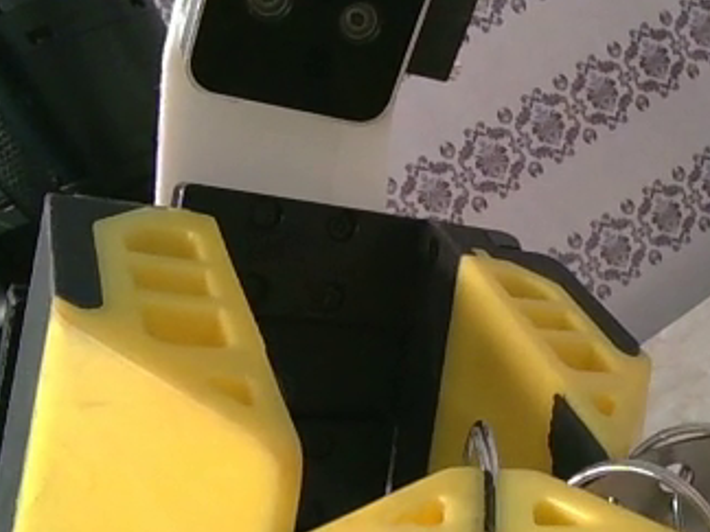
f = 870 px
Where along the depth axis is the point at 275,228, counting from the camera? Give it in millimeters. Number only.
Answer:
176
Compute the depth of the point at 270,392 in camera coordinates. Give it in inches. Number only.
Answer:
4.3
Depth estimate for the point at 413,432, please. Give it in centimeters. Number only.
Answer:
18.0
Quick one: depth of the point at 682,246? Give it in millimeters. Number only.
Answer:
786
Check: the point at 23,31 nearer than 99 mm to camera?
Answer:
nope
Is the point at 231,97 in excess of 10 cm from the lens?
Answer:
yep
